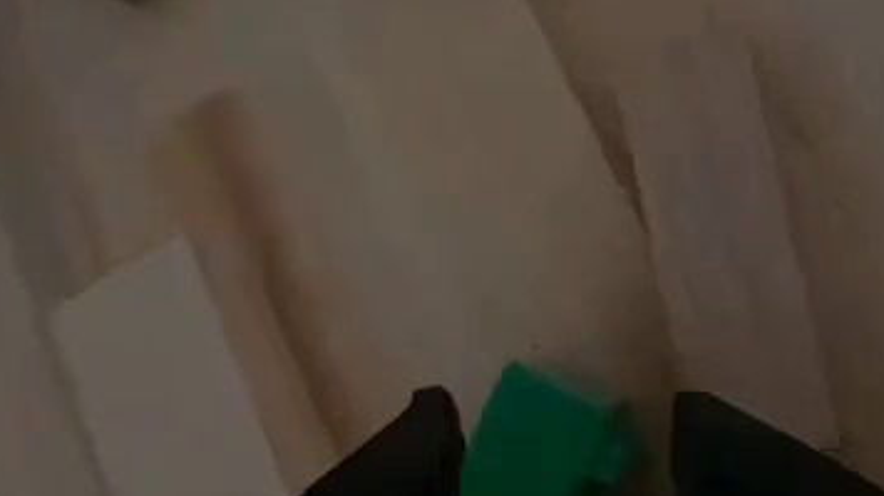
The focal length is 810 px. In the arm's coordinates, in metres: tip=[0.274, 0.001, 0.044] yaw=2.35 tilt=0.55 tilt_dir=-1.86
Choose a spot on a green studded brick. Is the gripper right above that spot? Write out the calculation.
Green studded brick: at (540, 487)
Spot straight below the gripper: (609, 424)
Gap right in the picture: about -0.011 m
Gap up in the picture: about -0.010 m
Picture right, in the arm's axes = (cos(yaw), sin(yaw)) = (cos(2.35), sin(2.35)) = (-0.703, 0.711)
Picture up, in the arm's axes = (-sin(yaw), cos(yaw)) = (-0.711, -0.703)
Move = gap right * picture right + gap up * picture up = -0.011 * (-0.703, 0.711) + (-0.010) * (-0.711, -0.703) = (0.015, -0.001) m
New position = tip + move = (0.274, 0.001) + (0.015, -0.001) = (0.289, 0.000) m
Length of the move = sqrt(0.015^2 + (-0.001)^2) = 0.015 m
Lined up (within 0.02 m)? 0.015 < 0.02, so yes
